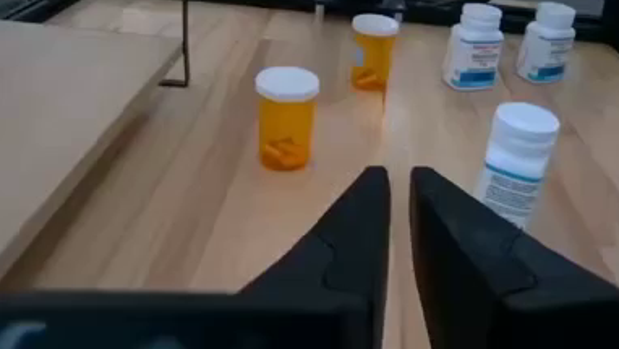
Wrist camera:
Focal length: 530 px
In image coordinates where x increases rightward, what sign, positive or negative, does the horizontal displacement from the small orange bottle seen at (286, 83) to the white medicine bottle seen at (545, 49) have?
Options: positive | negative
positive
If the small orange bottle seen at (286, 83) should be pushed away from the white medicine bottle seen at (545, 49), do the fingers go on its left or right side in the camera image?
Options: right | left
right
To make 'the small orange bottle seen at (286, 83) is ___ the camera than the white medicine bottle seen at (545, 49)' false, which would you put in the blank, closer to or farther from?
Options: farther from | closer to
farther from
